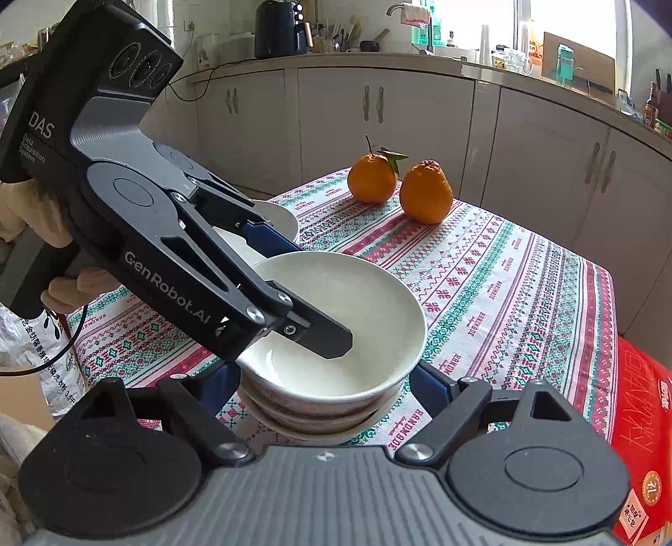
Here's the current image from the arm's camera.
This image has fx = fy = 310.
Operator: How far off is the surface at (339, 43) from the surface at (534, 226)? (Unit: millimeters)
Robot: 1216
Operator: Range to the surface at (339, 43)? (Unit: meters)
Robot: 1.188
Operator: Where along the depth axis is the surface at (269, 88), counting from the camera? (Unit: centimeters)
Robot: 123.8
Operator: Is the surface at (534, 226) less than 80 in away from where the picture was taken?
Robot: Yes.
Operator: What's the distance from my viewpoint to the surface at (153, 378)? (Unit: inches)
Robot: 9.5
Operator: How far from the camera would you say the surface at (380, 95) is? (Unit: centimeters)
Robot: 97.9
